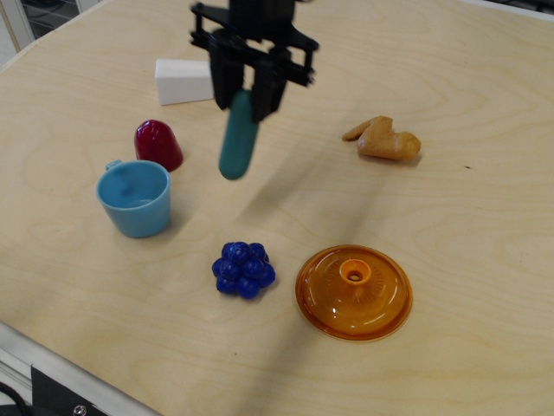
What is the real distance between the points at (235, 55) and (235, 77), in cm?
2.4
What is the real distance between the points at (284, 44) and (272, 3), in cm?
2.8
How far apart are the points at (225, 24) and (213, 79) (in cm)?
4.3
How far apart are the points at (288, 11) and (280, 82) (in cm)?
4.9
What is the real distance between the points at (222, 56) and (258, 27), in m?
0.04
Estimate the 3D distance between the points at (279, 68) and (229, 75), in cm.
4.6
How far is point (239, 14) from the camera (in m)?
0.35
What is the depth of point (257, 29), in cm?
34.8
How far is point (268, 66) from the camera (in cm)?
35.4
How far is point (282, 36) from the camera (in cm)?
35.1
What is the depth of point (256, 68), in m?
0.36
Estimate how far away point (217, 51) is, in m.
0.37
